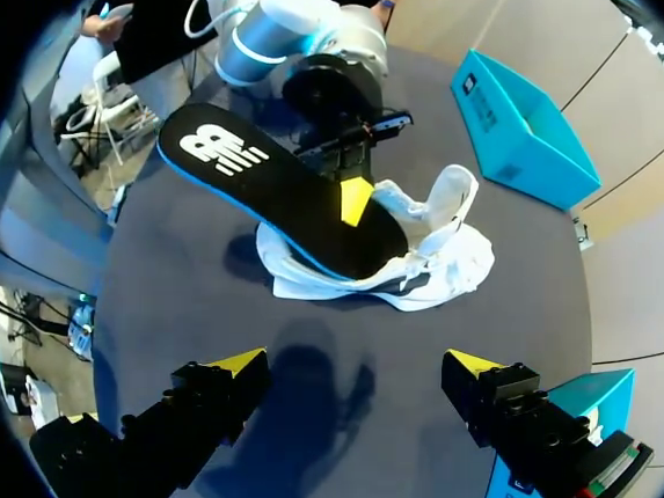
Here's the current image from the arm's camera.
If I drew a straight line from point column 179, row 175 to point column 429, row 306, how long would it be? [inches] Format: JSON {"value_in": 16.7}
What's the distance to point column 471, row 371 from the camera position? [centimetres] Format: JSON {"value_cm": 7.0}
